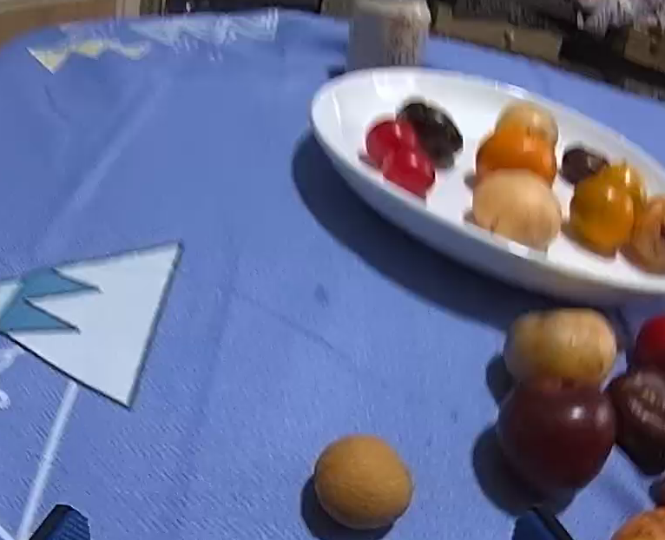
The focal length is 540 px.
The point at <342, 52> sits 49.6 centimeters from the camera.
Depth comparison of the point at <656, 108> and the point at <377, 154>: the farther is the point at <656, 108>.
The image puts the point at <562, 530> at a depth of 9.0 centimeters.
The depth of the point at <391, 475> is 13.8 centimeters.
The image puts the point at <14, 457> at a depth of 14.3 centimeters.
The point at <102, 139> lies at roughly 31.7 centimeters from the camera.
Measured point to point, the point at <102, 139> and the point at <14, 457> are 23.2 centimeters apart.
